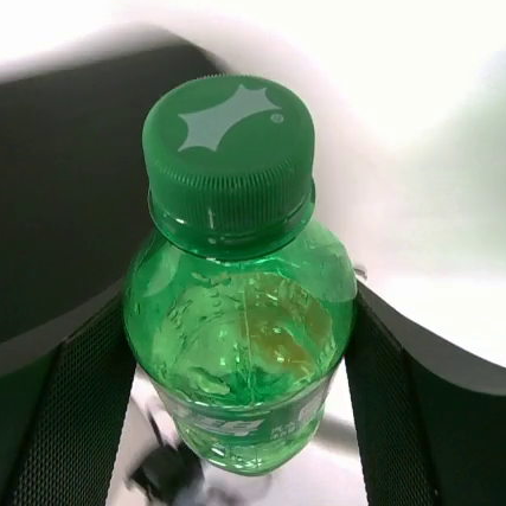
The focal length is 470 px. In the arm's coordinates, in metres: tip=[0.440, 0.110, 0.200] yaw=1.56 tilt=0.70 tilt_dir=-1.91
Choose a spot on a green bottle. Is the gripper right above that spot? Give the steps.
Green bottle: at (241, 286)
Where the gripper would land: (455, 99)
Error right in the picture ≈ 0.024 m (measured parallel to the ground, though from here the point appears left of the landing spot)
Error up in the picture ≈ 0.035 m (measured parallel to the ground, though from here the point appears below the landing spot)
Picture right, in the arm's axes = (cos(yaw), sin(yaw)) = (cos(1.56), sin(1.56)) = (0.011, 1.000)
Picture up, in the arm's axes = (-sin(yaw), cos(yaw)) = (-1.000, 0.011)
Move = error right · picture right + error up · picture up = 0.024 · (0.011, 1.000) + 0.035 · (-1.000, 0.011) = (-0.035, 0.024) m
New position = tip + move = (0.440, 0.110) + (-0.035, 0.024) = (0.405, 0.134) m
Length of the move = √((-0.035)² + 0.024²) = 0.042 m
Lined up (within 0.02 m)? 0.042 ≥ 0.02, so no
